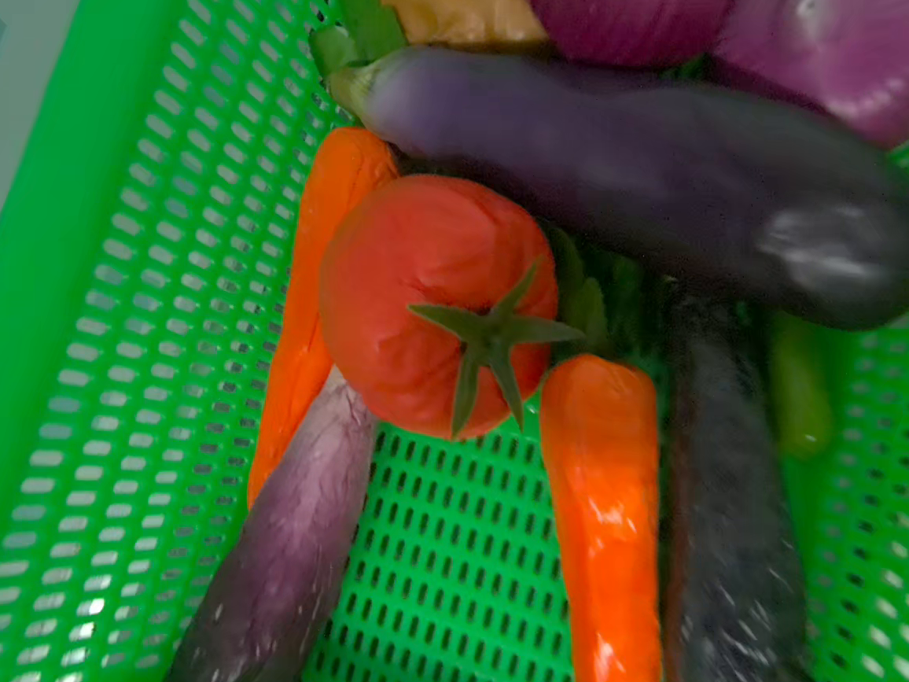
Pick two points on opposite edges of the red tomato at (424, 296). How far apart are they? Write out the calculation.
True span ≈ 6.6 cm
Endpoints: (351, 386), (506, 199)
Apparent span = sqrt((506 - 351)^2 + (386 - 199)^2) = 243 px
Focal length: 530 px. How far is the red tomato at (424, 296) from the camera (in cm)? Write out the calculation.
Distance from the camera = focal length * true span / apparent span = 530 * 6.6 / 243 = 14.4 cm
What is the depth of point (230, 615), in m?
0.171
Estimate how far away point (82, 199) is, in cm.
14.0
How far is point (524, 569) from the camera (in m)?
0.196
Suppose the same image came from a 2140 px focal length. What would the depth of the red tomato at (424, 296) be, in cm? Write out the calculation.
Distance from the camera = focal length * true span / apparent span = 2140 * 6.6 / 243 = 58.1 cm
